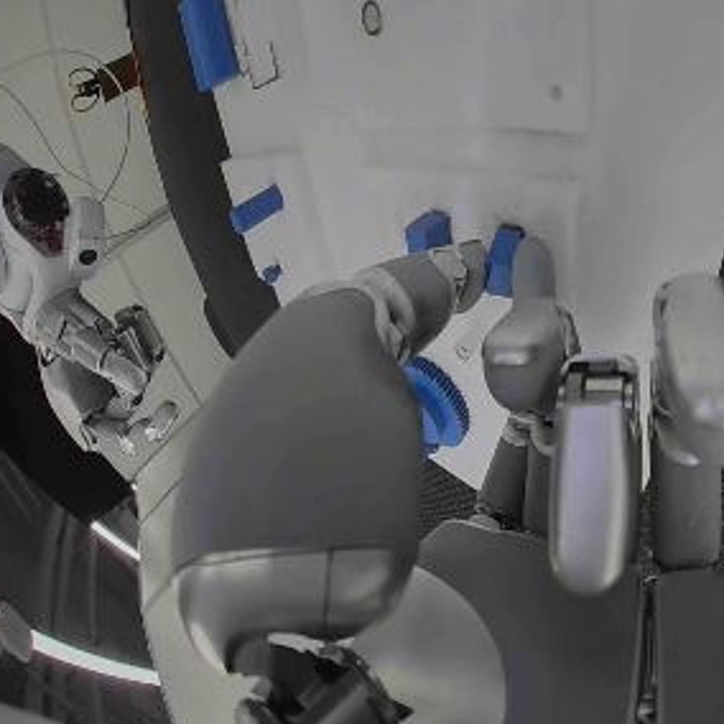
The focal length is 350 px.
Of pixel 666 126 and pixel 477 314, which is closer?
pixel 666 126

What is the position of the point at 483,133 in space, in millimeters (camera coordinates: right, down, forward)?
(42, -68, 110)

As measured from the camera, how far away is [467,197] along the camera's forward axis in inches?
4.86

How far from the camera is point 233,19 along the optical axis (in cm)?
19.6

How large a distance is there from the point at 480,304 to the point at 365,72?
0.101 meters

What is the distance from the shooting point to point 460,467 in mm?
259

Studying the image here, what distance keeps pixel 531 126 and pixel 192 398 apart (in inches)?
87.80

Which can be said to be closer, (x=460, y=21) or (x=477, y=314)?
(x=460, y=21)

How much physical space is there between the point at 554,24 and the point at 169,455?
2728mm

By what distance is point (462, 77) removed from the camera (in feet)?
0.322

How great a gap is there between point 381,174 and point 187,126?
0.400m

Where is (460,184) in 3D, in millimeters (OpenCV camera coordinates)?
(37, -56, 123)

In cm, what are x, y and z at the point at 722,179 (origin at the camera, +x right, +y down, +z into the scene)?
(9.7, -4.1, 5.3)

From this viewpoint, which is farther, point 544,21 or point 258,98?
point 258,98

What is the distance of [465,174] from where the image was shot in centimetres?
12.0

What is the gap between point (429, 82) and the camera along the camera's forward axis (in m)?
0.110

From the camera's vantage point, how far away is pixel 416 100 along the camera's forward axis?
0.388 ft

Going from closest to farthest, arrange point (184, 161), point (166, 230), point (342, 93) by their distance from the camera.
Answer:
1. point (342, 93)
2. point (184, 161)
3. point (166, 230)

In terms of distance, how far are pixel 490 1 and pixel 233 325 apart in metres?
0.794

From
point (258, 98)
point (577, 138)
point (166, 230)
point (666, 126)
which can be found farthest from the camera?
point (166, 230)

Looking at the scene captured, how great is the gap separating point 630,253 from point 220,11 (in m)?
0.287

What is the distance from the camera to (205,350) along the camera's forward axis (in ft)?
6.391

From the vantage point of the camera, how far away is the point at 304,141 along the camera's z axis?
0.204m
